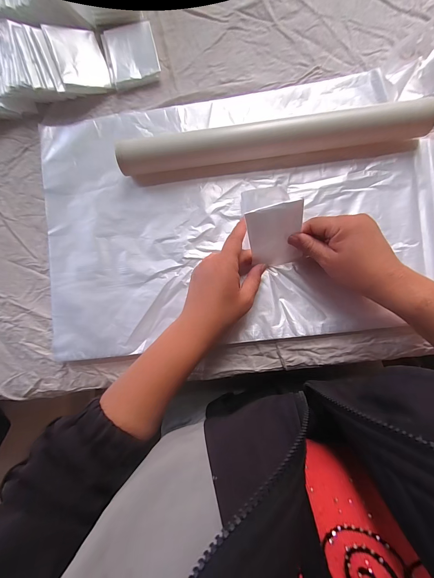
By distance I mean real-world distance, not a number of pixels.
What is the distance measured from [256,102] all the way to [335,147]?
118mm

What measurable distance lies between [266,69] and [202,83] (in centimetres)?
8.7

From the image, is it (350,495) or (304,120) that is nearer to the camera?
(350,495)

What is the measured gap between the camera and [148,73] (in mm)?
362

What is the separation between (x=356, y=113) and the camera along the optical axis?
0.31 meters

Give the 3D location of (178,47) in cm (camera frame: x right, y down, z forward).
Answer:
(-5.3, -33.4, 37.2)

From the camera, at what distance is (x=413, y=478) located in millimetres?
140

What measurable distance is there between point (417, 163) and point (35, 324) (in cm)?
51.6

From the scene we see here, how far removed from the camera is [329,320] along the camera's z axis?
31.4 centimetres

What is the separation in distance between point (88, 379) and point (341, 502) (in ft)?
0.99

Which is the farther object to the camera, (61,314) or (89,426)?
(61,314)

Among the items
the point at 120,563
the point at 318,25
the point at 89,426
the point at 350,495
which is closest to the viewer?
the point at 120,563

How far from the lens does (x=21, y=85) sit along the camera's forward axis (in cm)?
34.1

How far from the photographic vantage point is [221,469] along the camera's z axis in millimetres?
179

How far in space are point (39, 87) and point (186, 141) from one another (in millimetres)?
204

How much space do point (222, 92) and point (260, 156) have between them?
0.10 m

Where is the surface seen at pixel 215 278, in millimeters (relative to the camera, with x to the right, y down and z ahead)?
(-2, -11, 268)

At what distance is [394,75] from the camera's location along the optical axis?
1.061ft

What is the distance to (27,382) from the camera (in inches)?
13.89

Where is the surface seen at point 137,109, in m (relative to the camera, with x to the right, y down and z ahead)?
(-0.108, -0.246, 0.366)

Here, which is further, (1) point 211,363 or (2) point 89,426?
(1) point 211,363

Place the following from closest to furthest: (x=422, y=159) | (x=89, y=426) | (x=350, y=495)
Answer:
(x=350, y=495) → (x=89, y=426) → (x=422, y=159)

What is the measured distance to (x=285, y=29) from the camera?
1.184 feet
